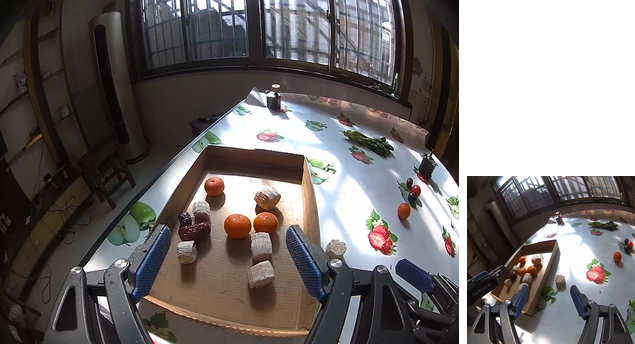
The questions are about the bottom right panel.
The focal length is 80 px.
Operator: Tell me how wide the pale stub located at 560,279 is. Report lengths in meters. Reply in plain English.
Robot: That'd be about 0.027m.
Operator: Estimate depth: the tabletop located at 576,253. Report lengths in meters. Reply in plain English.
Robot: I'd say 0.275m.
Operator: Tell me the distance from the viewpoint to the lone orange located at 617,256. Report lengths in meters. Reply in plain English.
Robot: It's about 0.171m away.
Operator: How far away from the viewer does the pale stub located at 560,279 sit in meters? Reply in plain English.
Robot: Roughly 0.205m from the viewpoint.
